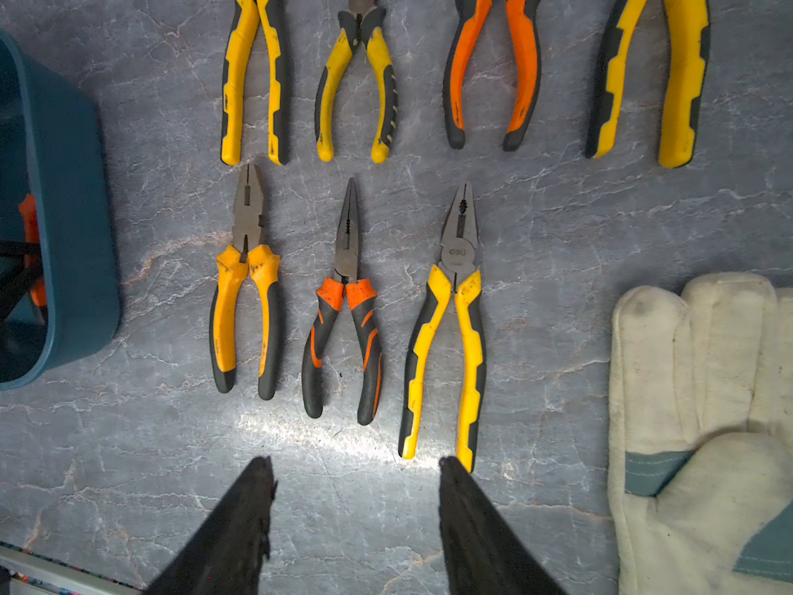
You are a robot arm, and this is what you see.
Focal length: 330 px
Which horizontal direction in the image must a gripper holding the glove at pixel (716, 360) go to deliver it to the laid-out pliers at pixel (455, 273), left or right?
left

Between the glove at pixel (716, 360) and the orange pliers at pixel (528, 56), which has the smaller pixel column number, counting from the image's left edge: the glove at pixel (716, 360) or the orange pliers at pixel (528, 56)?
the orange pliers

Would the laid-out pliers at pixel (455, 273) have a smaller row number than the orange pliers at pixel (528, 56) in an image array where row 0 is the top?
no

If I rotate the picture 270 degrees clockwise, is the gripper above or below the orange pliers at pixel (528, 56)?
below

